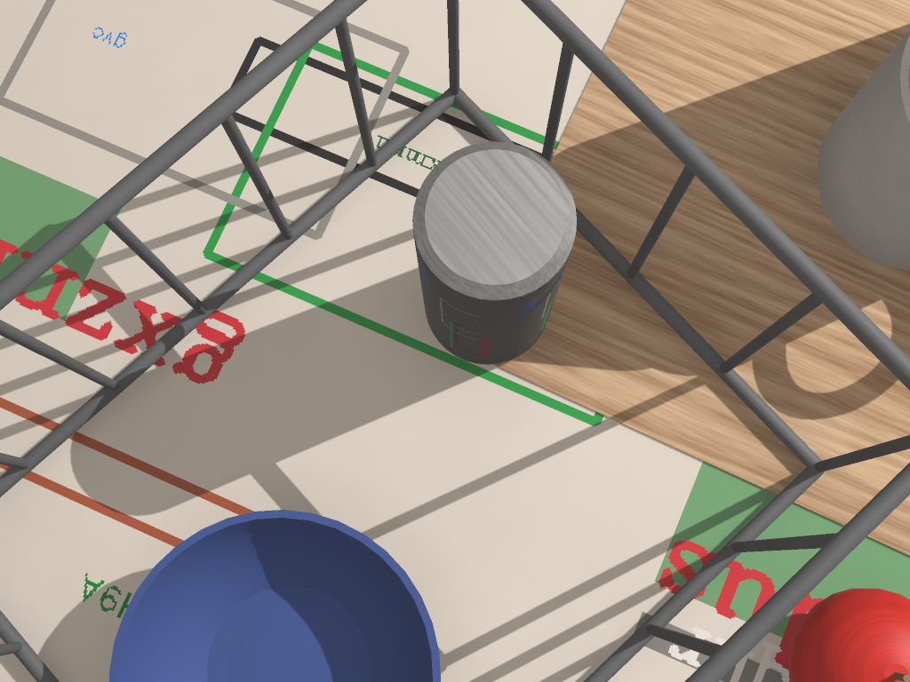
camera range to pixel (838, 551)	13.7 inches
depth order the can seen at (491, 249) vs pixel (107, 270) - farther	pixel (107, 270)
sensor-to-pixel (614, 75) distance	14.7 inches
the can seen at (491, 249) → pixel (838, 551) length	5.4 inches
